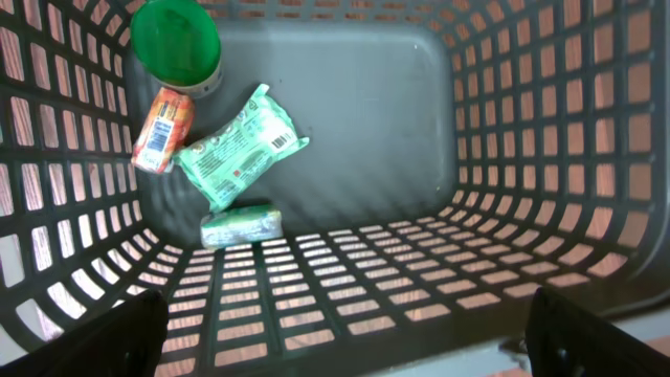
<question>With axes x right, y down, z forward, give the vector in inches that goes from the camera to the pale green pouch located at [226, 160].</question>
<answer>[-4.3, -1.1, 13.3]</answer>
